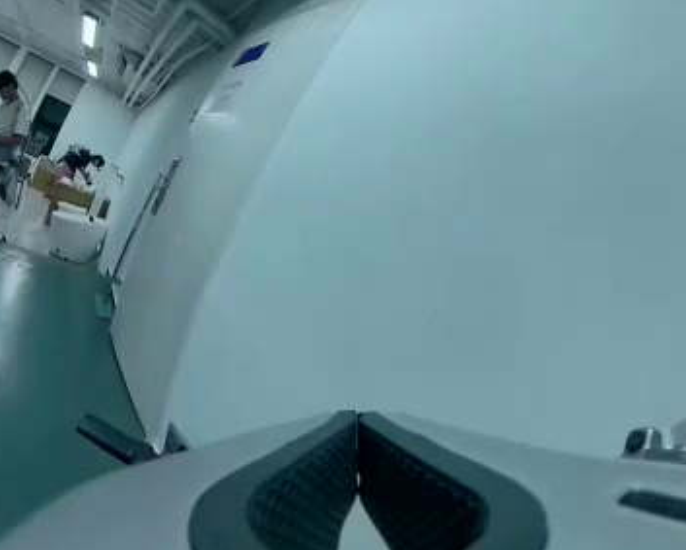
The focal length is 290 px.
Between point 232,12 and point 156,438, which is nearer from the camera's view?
point 156,438

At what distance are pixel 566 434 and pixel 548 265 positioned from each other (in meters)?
0.239

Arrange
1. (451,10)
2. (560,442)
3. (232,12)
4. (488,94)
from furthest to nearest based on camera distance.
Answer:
(232,12) → (451,10) → (488,94) → (560,442)

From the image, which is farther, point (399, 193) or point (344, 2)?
point (344, 2)

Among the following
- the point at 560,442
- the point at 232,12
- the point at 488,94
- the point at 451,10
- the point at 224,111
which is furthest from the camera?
the point at 232,12

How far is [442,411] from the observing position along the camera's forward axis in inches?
16.25

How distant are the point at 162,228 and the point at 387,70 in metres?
1.248

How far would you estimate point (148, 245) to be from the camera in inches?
55.61

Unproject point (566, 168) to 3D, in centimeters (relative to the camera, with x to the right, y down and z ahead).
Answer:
(35.5, -17.2, 38.1)

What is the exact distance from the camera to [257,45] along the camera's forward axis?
1.341 m

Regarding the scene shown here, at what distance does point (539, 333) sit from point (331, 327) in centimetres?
37.2

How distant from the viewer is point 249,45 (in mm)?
1417

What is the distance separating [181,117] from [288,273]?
2.237m

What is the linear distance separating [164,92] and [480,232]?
17.074 ft

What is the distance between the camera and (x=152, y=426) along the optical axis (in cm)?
97.5

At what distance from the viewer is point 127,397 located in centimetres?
117.1

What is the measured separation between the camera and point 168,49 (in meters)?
2.467

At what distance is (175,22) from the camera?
1.899m

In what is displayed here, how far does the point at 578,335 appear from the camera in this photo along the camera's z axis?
1.073ft

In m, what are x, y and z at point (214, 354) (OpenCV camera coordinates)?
(-0.373, 0.231, 0.807)

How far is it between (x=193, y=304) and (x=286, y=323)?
48.1 centimetres

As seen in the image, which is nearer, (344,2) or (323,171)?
(323,171)

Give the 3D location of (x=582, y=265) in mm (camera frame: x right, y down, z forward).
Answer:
(338, -13, 343)
